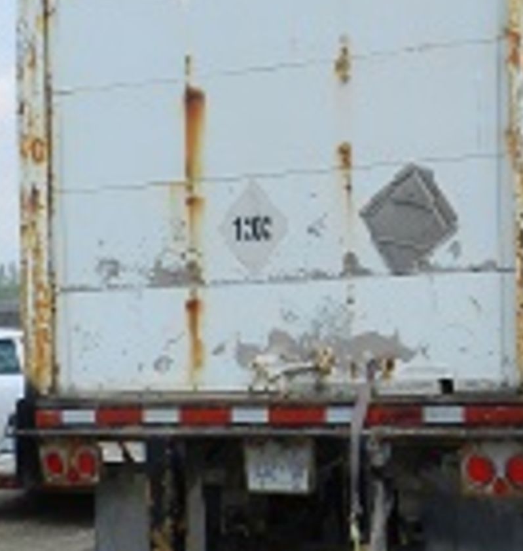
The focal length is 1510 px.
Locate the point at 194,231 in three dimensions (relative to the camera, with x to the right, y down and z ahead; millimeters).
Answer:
(-283, -186, 6400)

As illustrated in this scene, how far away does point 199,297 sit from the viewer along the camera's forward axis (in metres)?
6.37

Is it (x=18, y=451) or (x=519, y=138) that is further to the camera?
(x=18, y=451)

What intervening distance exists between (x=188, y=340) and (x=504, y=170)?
156 centimetres

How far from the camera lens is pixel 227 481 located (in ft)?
21.3

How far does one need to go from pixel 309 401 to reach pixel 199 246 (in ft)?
2.80

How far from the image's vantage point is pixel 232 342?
630cm

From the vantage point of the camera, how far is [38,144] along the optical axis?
265 inches

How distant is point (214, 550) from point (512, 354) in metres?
1.69

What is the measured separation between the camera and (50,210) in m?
6.73

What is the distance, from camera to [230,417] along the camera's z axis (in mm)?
6156

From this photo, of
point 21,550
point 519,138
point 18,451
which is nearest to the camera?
point 519,138

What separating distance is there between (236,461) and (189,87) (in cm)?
158

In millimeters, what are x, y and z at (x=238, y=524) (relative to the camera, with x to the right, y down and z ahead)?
(-97, 1074, 6707)

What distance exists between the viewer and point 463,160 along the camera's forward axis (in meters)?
5.81

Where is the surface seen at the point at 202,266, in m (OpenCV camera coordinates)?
(-0.25, -0.04, 6.38)

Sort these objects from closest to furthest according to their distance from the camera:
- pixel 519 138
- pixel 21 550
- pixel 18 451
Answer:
pixel 519 138, pixel 18 451, pixel 21 550

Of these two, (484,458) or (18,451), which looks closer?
(484,458)

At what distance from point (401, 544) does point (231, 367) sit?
0.99m

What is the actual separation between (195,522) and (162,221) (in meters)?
1.27

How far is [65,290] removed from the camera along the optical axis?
6.69m

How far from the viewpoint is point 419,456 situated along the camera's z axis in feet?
19.8
